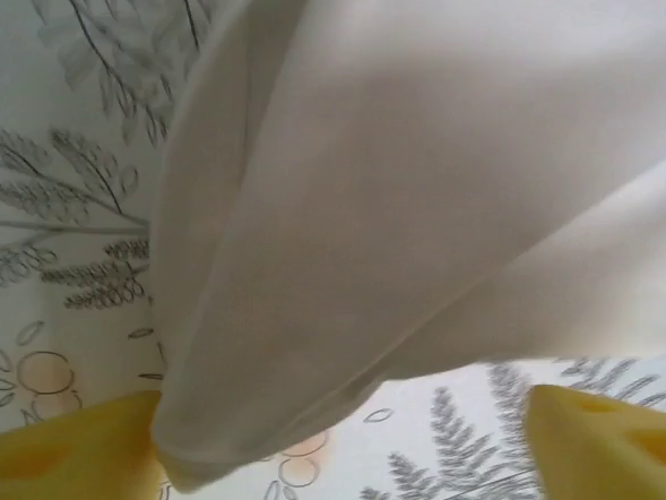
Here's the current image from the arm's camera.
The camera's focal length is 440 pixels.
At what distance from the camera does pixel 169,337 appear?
Somewhere near 9.4 centimeters.
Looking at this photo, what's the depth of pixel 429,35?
8.2 centimeters, roughly.
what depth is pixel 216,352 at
8.5 centimeters.
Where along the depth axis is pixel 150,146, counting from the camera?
Depth: 8.5 centimeters.
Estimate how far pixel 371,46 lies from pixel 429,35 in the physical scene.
Estimated: 1.1 centimeters.
